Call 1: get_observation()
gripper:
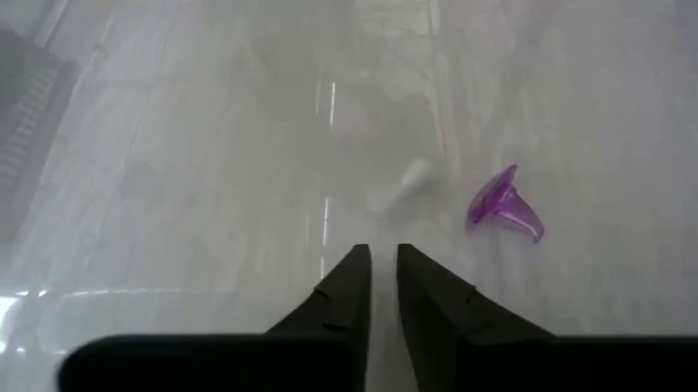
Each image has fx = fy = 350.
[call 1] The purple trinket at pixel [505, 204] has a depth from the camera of 111 mm.
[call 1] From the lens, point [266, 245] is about 115 mm away.
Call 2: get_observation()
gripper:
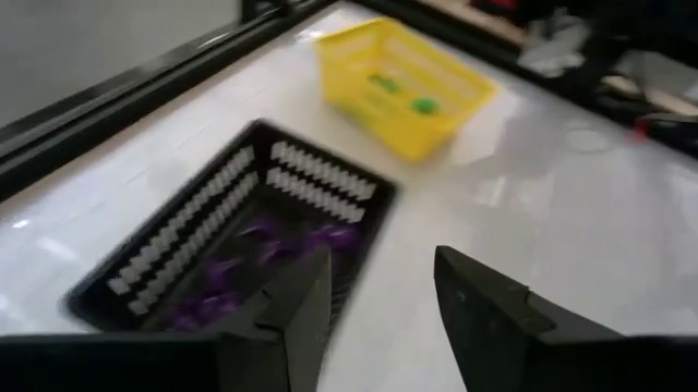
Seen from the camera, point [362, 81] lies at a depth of 307 mm.
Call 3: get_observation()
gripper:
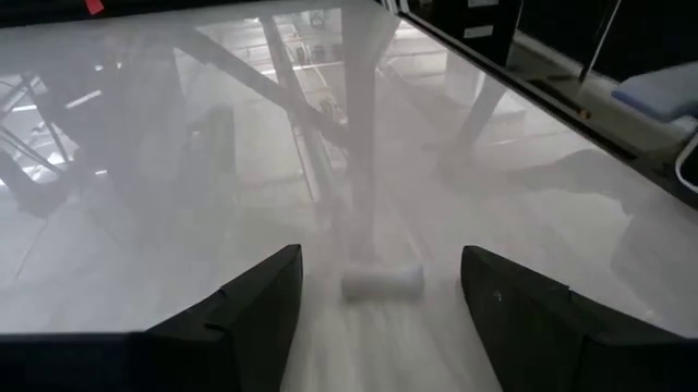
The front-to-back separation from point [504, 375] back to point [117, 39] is 224 mm.
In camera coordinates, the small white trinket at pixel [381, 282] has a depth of 107 mm.
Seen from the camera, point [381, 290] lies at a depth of 105 mm.
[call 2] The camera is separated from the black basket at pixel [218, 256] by 228 mm.
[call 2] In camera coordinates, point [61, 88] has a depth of 1447 mm.
